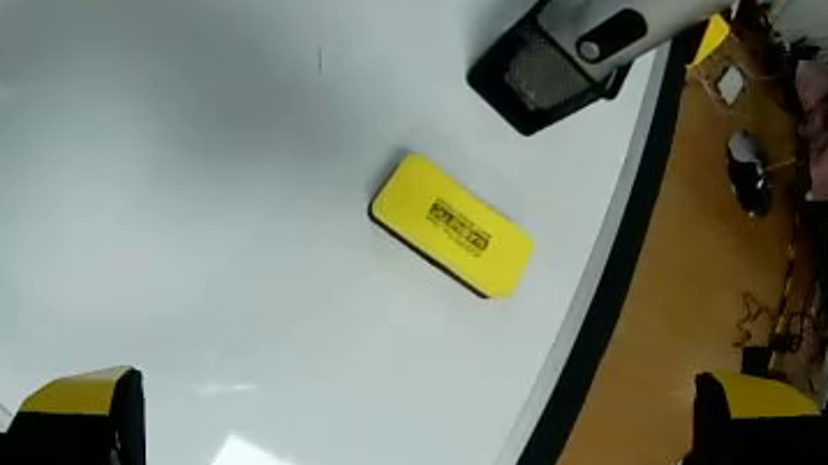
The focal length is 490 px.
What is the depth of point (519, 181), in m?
0.37
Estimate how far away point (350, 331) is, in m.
0.30
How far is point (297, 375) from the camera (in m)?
0.28
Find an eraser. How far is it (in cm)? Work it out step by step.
Position in the image: (454, 223)
Endpoints: (385, 178), (522, 276)
Span in pixels = √((522 - 385)² + (276 - 178)²) = 168 px
Real span ≈ 11.3 cm
Distance from the camera = focal length × real span / span in pixels = 490 × 11.3 / 168 = 33.0 cm
